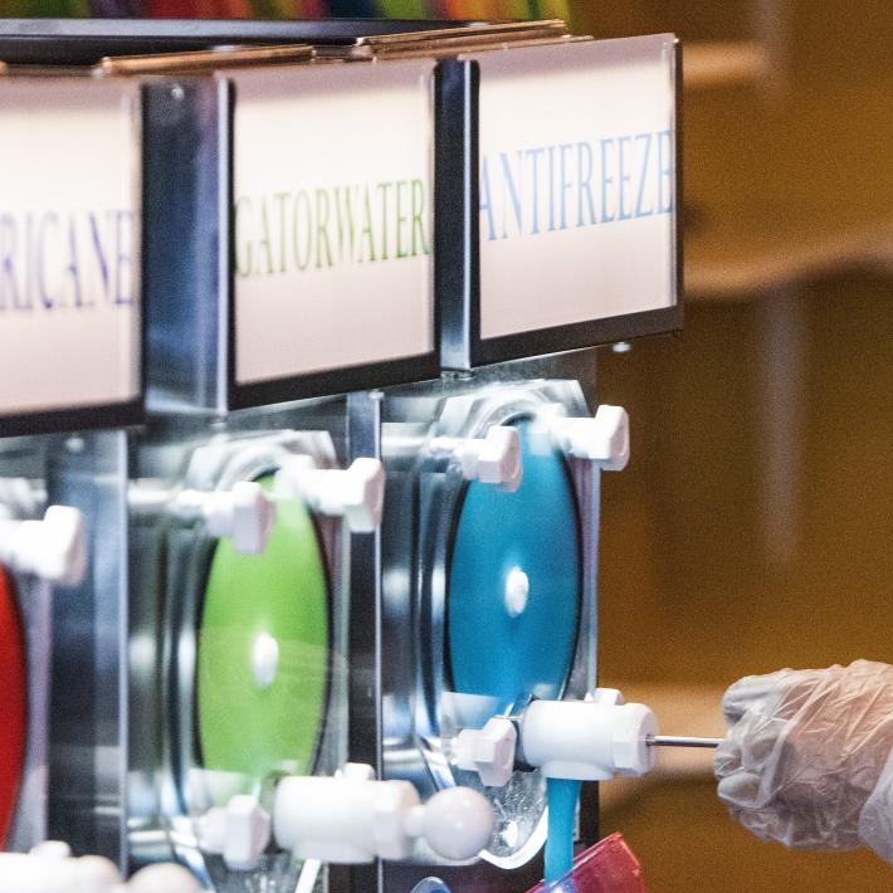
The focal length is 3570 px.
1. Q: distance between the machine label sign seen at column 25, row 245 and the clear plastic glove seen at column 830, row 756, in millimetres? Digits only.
672
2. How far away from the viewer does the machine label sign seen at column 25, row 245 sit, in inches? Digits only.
67.2
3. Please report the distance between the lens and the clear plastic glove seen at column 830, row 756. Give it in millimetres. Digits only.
2158
